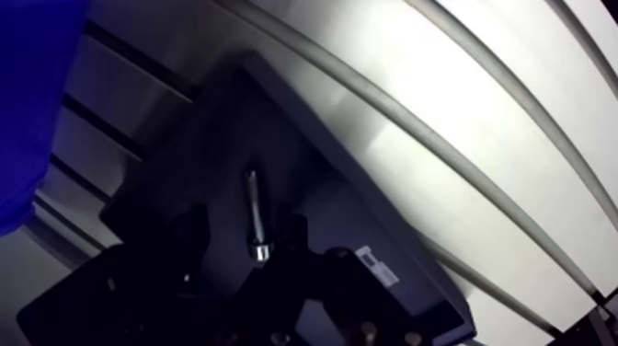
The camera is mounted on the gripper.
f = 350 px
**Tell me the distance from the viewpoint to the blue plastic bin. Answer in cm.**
12.1 centimeters

